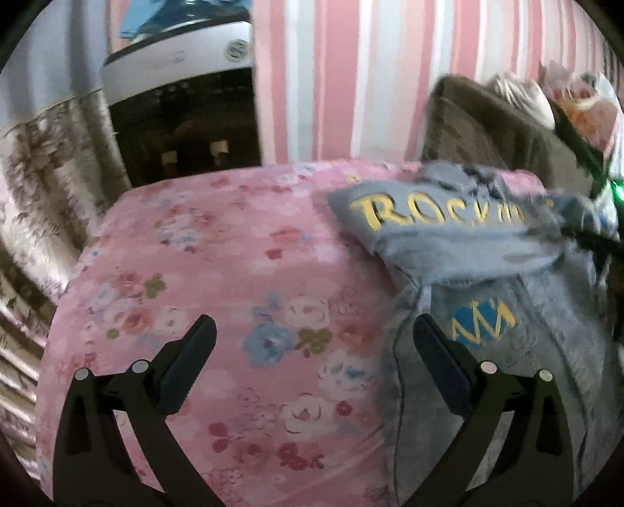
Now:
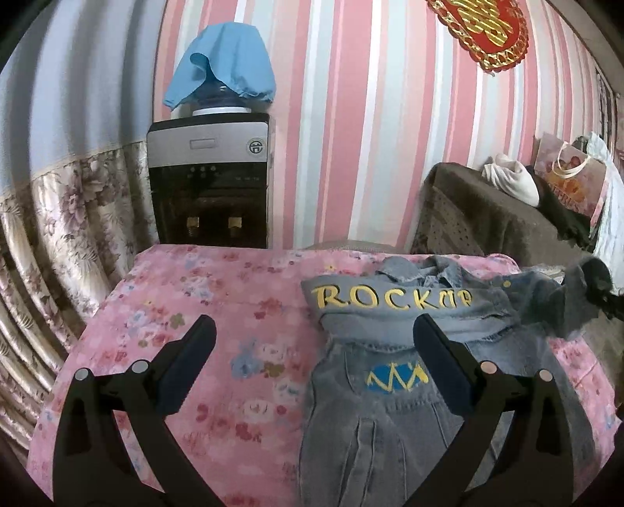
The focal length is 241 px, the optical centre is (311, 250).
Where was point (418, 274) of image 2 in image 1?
[471, 183]
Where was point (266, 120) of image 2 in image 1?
[246, 19]
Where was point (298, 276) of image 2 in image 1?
[316, 192]
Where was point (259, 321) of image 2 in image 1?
[275, 262]
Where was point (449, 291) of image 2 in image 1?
[504, 205]
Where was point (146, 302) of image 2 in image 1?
[112, 268]
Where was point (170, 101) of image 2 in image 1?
[128, 31]
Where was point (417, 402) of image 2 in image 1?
[511, 354]
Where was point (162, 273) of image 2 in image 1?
[131, 223]
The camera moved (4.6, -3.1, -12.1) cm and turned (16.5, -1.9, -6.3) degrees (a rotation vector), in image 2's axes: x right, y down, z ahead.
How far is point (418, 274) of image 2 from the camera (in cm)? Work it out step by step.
In image 1: (471, 183)
Lens distortion: too large to triangulate
Depth ≈ 39.3 cm
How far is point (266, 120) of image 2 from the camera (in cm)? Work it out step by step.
In image 1: (246, 19)
Lens distortion: too large to triangulate
Depth ≈ 52.4 cm
